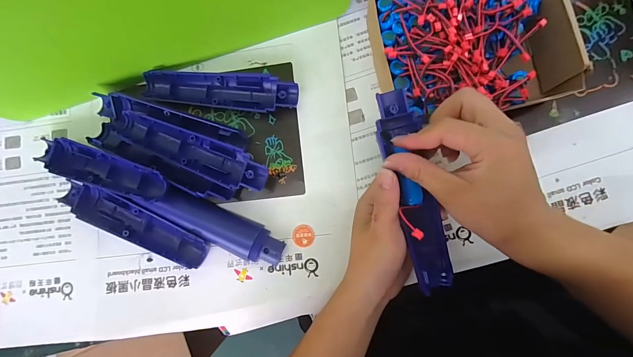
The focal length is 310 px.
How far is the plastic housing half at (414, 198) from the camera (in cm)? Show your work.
Edge pixels: (391, 90), (430, 291)
Actual span ≈ 16.9 cm
Span in pixels = √((430 − 391)² + (291 − 90)²) = 205 px
Distance = focal length × actual span / span in pixels = 310 × 16.9 / 205 = 25.6 cm
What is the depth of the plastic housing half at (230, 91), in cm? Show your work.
Edge pixels: (146, 89), (298, 93)
Actual span ≈ 16.3 cm
Span in pixels = √((298 − 146)² + (93 − 89)²) = 152 px
Distance = focal length × actual span / span in pixels = 310 × 16.3 / 152 = 33.2 cm
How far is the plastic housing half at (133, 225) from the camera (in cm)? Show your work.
Edge pixels: (65, 194), (205, 257)
Actual span ≈ 16.0 cm
Span in pixels = √((205 − 65)² + (257 − 194)²) = 154 px
Distance = focal length × actual span / span in pixels = 310 × 16.0 / 154 = 32.2 cm
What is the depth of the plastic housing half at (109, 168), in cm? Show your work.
Edge pixels: (45, 150), (166, 190)
Actual span ≈ 13.2 cm
Span in pixels = √((166 − 45)² + (190 − 150)²) = 127 px
Distance = focal length × actual span / span in pixels = 310 × 13.2 / 127 = 32.2 cm
